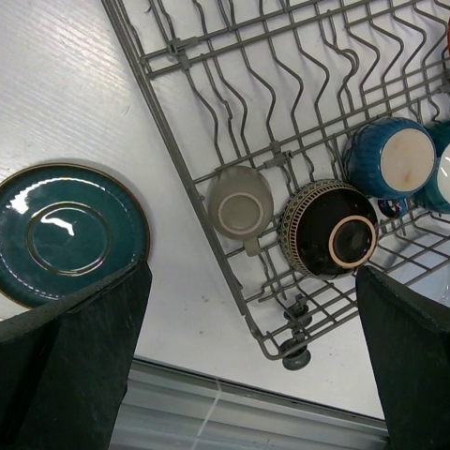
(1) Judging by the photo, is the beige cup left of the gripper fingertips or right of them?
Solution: left
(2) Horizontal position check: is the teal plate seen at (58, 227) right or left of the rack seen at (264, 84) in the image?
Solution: left
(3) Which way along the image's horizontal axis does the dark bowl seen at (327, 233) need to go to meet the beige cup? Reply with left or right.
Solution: left
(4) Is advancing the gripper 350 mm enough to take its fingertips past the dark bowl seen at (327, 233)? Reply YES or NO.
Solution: YES.
